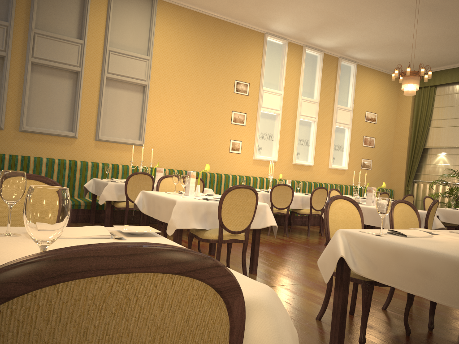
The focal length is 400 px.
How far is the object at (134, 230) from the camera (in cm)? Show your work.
Edge pixels: (115, 229), (158, 230)
Real size ≈ 18.3 cm
Apparent size = √((158 − 115)² + (230 − 229)²) = 43 px
Distance from the camera = focal length × real size ÷ apparent size = 400 × 18.3 ÷ 43 = 170.2 cm
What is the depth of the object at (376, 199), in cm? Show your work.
Edge pixels: (377, 191), (374, 205)
Real size ≈ 21.5 cm
Apparent size = √((377 − 374)² + (205 − 191)²) = 14 px
Distance from the camera = focal length × real size ÷ apparent size = 400 × 21.5 ÷ 14 = 614.3 cm
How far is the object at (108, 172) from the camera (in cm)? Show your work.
Edge pixels: (110, 165), (106, 179)
Real size ≈ 24.5 cm
Apparent size = √((110 − 106)² + (179 − 165)²) = 15 px
Distance from the camera = focal length × real size ÷ apparent size = 400 × 24.5 ÷ 15 = 653.3 cm
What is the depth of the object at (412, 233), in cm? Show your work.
Edge pixels: (387, 232), (426, 232)
Real size ≈ 25.1 cm
Apparent size = 426 − 387 = 39 px
Distance from the camera = focal length × real size ÷ apparent size = 400 × 25.1 ÷ 39 = 257.4 cm
